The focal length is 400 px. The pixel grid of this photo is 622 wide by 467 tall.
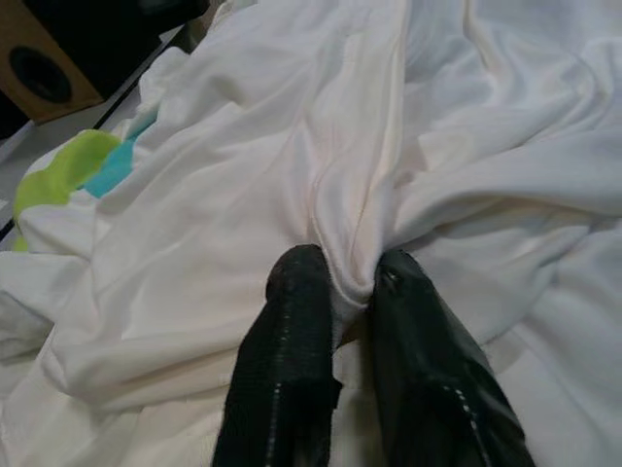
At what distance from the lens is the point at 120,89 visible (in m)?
0.844

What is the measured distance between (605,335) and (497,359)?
0.026 m

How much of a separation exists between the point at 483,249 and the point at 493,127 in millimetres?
45

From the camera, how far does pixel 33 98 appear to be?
874mm

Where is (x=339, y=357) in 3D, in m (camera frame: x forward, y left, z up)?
(0.089, -0.006, -0.027)

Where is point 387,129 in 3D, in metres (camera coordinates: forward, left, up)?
(0.116, -0.022, 0.031)

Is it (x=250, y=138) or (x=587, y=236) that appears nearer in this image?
(x=587, y=236)

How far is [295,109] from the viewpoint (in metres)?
0.165

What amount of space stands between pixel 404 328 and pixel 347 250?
2.5 cm

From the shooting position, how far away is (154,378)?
0.111 m

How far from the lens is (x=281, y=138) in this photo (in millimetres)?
160

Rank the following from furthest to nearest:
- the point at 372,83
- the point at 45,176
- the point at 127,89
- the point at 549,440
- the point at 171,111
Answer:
1. the point at 127,89
2. the point at 45,176
3. the point at 171,111
4. the point at 372,83
5. the point at 549,440

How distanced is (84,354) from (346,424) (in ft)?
0.267

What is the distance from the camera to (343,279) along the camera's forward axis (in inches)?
3.25

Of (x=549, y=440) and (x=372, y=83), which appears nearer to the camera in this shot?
(x=549, y=440)

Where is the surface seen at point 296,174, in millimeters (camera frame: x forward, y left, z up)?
(127, 5, 19)

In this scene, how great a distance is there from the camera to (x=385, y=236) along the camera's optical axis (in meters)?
0.090

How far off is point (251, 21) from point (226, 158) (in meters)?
0.106

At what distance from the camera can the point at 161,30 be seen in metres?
0.970

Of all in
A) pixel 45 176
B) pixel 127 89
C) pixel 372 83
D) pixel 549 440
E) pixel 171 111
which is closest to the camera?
pixel 549 440

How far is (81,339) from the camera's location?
0.424ft

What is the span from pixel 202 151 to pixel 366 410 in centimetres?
12.6

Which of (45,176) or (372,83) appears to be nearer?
(372,83)
